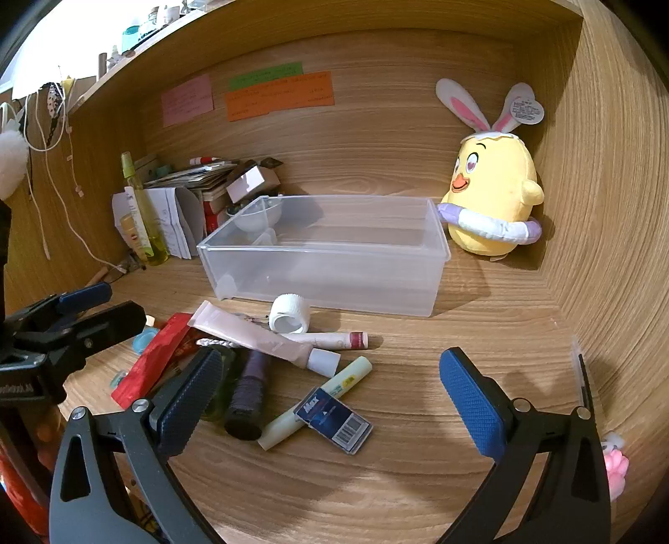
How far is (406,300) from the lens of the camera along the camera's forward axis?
0.800 feet

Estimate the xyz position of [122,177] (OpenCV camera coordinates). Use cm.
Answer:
(-46.9, -22.8, 41.1)

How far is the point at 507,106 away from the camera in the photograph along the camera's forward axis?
24.9cm

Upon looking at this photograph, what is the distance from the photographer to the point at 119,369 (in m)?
0.212

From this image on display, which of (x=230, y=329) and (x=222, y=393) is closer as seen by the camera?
(x=222, y=393)

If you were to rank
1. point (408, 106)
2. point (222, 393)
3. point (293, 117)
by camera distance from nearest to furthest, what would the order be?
1. point (222, 393)
2. point (408, 106)
3. point (293, 117)

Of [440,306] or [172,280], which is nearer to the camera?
[440,306]

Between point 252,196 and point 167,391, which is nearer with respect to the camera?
point 167,391

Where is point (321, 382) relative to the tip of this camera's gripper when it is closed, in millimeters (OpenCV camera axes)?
(-8, 50, 74)

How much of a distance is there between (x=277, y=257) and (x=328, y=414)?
5.94 inches

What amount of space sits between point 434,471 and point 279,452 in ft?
0.360

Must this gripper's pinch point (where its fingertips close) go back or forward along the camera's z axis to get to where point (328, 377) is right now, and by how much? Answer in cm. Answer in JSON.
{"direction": "forward", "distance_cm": 7.7}

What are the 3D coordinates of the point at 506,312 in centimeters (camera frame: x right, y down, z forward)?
(19.8, 3.8, 23.9)

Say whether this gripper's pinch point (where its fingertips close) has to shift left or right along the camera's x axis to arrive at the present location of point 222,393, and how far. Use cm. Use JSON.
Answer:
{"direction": "left", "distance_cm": 8.1}

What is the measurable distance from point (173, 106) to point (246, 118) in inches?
7.90

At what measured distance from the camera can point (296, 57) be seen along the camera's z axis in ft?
1.053

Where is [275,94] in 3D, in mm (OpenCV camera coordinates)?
(-96, -325, 368)

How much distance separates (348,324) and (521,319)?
196 millimetres

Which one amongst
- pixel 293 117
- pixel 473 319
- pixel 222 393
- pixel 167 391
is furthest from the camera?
pixel 293 117

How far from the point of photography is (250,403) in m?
0.154

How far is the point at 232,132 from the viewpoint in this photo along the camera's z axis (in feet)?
1.388

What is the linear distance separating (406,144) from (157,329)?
17.79 inches

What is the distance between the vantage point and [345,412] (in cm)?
16.3

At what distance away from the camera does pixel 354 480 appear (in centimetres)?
13.2

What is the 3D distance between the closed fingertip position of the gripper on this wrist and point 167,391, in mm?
82

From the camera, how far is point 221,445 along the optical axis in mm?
156

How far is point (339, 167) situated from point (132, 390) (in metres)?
0.443
